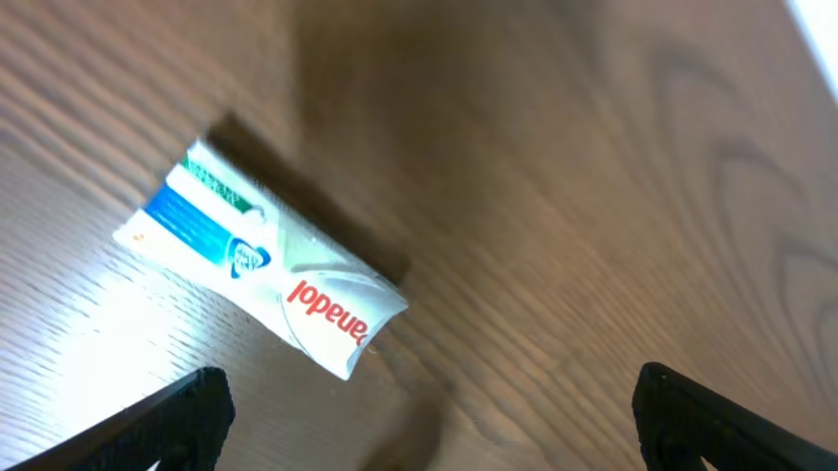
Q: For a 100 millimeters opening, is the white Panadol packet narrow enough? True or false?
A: True.
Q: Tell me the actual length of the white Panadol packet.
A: Somewhere around 110 millimeters.
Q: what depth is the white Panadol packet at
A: The white Panadol packet sits about 168 millimeters away.
